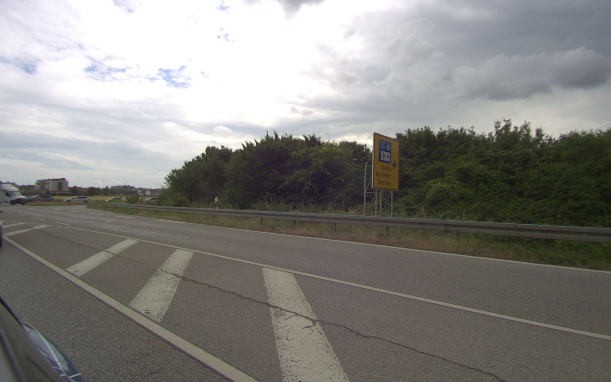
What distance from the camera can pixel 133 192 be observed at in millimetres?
35047

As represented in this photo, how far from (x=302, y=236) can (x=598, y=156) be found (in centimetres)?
1472

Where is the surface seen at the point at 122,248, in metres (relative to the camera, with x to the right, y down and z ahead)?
(-5.00, 1.59, 8.91)

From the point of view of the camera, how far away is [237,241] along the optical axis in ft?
33.2

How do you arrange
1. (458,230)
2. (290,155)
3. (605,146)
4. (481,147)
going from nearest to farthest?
1. (458,230)
2. (605,146)
3. (481,147)
4. (290,155)

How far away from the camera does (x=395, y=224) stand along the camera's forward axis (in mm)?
9590

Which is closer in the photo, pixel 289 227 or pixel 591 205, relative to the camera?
pixel 289 227

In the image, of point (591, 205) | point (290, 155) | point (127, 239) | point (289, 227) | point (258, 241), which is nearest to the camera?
point (258, 241)

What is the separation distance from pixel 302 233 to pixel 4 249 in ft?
28.5

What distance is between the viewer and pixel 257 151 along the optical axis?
26.9 m

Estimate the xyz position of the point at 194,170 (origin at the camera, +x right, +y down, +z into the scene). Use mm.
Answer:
(-11053, -1949, 32997)

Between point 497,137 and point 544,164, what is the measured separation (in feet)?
17.7

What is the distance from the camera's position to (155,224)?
16469 millimetres

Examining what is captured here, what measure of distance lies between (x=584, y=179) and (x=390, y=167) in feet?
29.9

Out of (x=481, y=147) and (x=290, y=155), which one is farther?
(x=290, y=155)

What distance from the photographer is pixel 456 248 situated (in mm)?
7984

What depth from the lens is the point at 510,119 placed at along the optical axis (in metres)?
20.5

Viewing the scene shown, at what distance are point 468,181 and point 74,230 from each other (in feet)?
64.4

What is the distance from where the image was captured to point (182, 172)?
3858 centimetres

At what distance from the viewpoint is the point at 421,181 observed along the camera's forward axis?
62.4 ft

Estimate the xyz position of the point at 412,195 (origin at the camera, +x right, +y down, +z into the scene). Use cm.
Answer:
(651, 34, 1853)

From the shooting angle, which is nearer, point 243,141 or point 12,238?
point 12,238

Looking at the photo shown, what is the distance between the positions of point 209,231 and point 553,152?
56.1 ft
